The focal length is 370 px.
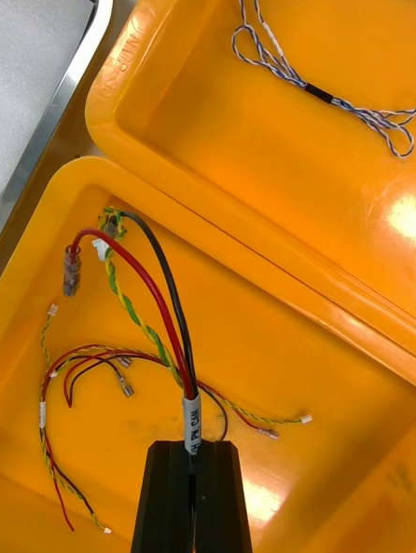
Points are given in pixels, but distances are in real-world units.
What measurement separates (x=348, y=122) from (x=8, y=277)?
23.6 cm

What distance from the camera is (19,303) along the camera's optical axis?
209 mm

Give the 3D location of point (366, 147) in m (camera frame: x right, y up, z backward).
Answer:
(0.107, 0.088, -0.252)

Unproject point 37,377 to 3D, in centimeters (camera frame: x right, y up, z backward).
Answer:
(-13.6, -8.1, -28.8)

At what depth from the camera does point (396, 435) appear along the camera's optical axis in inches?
12.14

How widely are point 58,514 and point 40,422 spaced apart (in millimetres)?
90

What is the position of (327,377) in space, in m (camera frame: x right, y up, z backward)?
(0.094, -0.080, -0.294)

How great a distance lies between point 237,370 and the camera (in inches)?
11.43

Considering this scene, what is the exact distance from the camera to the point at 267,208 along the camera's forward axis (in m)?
0.261

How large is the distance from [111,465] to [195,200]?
242 millimetres

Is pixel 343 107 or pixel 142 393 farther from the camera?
pixel 142 393

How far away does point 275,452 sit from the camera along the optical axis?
30.9 centimetres

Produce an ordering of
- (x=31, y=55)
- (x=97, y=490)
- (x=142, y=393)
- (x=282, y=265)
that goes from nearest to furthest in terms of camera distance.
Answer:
(x=282, y=265), (x=31, y=55), (x=142, y=393), (x=97, y=490)

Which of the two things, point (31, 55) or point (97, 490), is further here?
point (97, 490)

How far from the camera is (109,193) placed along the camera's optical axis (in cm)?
20.4

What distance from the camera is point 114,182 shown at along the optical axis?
7.59 inches

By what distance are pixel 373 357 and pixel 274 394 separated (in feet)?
0.325

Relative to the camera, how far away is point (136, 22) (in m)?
0.174

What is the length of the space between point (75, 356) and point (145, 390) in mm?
62

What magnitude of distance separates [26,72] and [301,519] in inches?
16.26

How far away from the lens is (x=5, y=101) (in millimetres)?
234

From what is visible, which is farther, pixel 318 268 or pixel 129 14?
pixel 129 14

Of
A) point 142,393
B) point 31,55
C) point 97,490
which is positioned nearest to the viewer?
point 31,55
